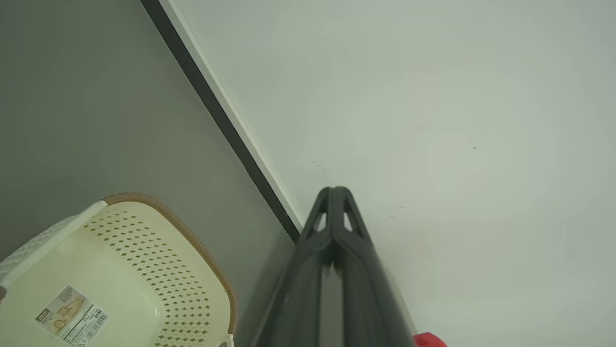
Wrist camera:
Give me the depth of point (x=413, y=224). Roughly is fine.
About 788 mm.
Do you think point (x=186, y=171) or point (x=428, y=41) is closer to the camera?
That would be point (x=428, y=41).
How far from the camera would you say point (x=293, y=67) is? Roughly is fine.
Estimated at 612 mm.
